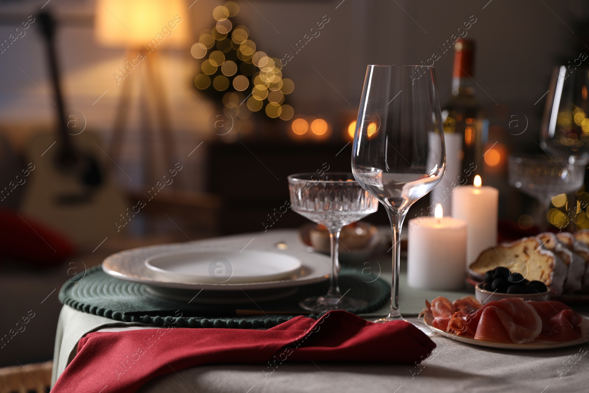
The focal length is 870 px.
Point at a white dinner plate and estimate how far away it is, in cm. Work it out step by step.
Position in the image: (148, 276)
Opposite edges: (102, 264), (330, 269)
Size in the image = √((330 − 102)² + (269 − 264)²) = 228 px
True size ≈ 29.9 cm
Depth = focal length × true size / size in the image = 870 × 29.9 / 228 = 114.1 cm
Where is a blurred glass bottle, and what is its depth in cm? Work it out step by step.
Position in the image: (461, 126)
Opposite edges: (450, 210), (469, 39)
Size in the image = √((469 − 450)² + (210 − 39)²) = 172 px
True size ≈ 26.4 cm
Depth = focal length × true size / size in the image = 870 × 26.4 / 172 = 133.5 cm
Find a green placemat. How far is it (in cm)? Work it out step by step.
Position in the image: (203, 316)
Opposite edges: (61, 301), (388, 297)
Size in the image = √((388 − 61)² + (301 − 297)²) = 327 px
True size ≈ 40.1 cm
Depth = focal length × true size / size in the image = 870 × 40.1 / 327 = 106.7 cm
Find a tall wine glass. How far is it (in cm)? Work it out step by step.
Position in the image: (399, 145)
Opposite edges: (394, 320), (401, 65)
Size in the image = √((401 − 394)² + (320 − 65)²) = 255 px
True size ≈ 27.8 cm
Depth = focal length × true size / size in the image = 870 × 27.8 / 255 = 94.8 cm
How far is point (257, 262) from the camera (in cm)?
123.4
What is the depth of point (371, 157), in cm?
95.9
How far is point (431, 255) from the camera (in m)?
1.174
